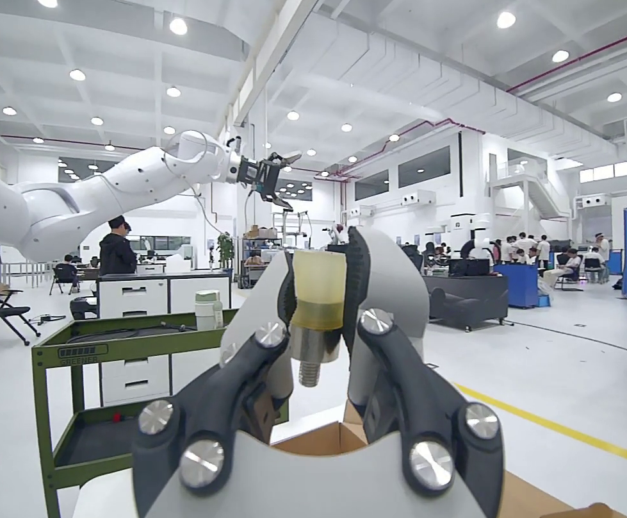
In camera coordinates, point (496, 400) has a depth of 1.88 m.
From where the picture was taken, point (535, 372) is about 2.30 m away.
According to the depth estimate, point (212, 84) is 5.19 m from the camera.
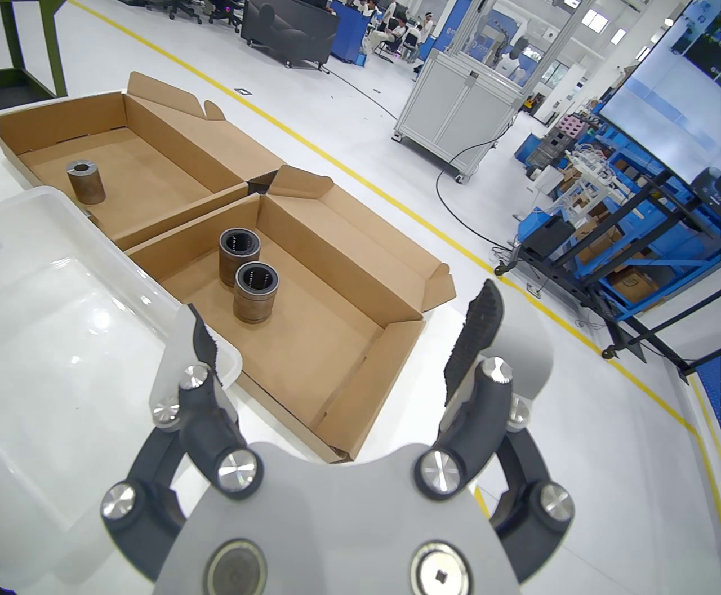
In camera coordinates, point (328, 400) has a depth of 0.34 m.
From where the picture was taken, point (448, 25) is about 5.24 m away.
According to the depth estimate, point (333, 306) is 0.43 m from the camera.
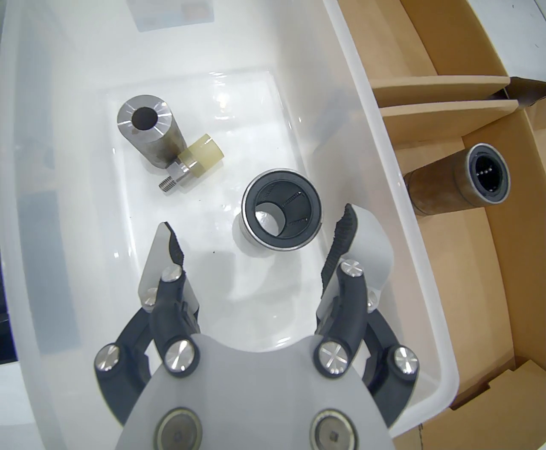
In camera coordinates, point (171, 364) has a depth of 0.05 m.
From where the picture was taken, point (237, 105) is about 0.21 m away.
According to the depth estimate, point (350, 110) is 0.12 m from the camera.
